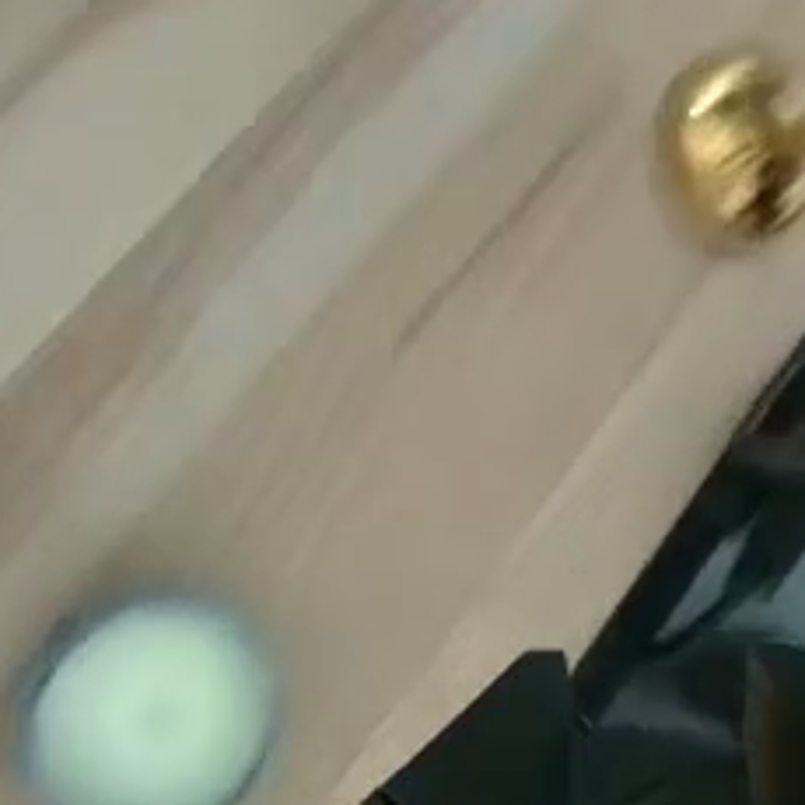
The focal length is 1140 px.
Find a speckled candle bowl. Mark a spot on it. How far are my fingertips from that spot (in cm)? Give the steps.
Where the fingertips would meet: at (649, 685), depth ≈ 11.0 cm
Speckled candle bowl: at (152, 684), depth ≈ 27.1 cm
Forward = object depth − fingertip depth = 27.1 − 11.0 = 16.1 cm
Right of the fingertips ≈ -10.4 cm
Down from the fingertips ≈ 2.8 cm
Distance = √(forward² + right² + down²) = √(16.1² + (-10.4)² + 2.8²) = 19.4 cm
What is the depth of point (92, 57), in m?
0.283
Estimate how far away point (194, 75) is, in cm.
29.6
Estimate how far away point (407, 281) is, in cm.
33.1
